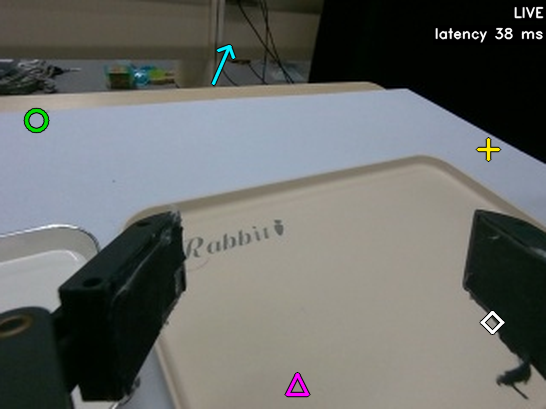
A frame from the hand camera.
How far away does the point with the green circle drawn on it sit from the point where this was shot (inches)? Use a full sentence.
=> The z-distance from the camera to the point with the green circle drawn on it is 15.8 in.
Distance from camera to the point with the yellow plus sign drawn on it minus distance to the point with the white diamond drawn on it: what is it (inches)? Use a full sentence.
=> Taking the point with the white diamond drawn on it as the reference, the point with the yellow plus sign drawn on it is farther away by 10.3 in.
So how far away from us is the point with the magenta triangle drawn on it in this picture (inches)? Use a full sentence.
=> The z-distance from the camera to the point with the magenta triangle drawn on it is 8.5 in.
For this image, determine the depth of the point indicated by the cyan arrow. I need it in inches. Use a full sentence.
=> The distance between the camera and the point indicated by the cyan arrow comes out to 57.9 in.
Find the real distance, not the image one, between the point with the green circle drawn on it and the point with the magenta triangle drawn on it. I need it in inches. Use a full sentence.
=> The segment joining the point with the green circle drawn on it and the point with the magenta triangle drawn on it has a length of 14.8 in.
